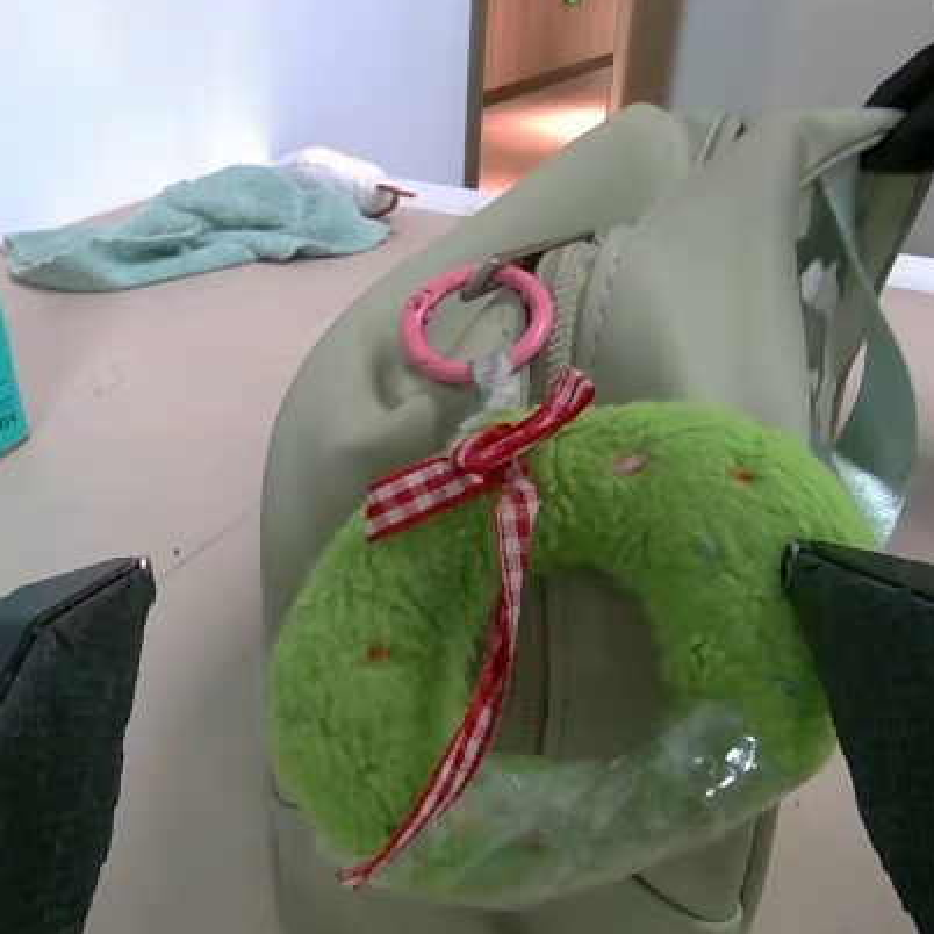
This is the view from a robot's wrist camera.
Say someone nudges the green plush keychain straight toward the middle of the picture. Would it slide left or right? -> left
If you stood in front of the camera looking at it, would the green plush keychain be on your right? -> no
